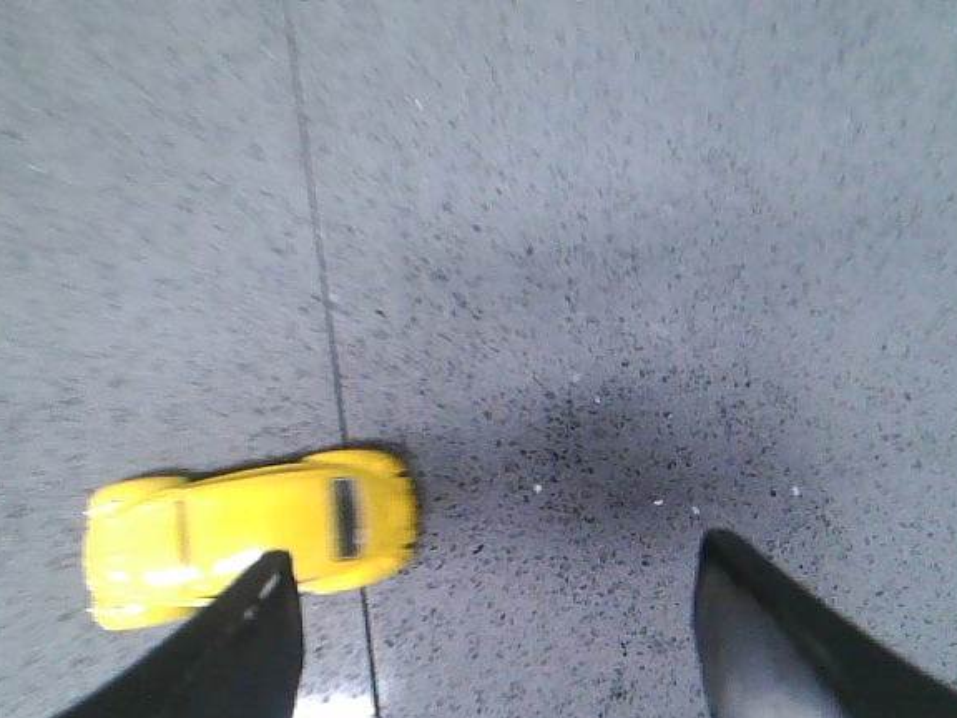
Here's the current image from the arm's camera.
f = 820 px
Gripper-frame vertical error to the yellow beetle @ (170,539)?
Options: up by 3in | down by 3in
down by 3in
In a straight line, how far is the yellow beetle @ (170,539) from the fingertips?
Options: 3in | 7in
7in
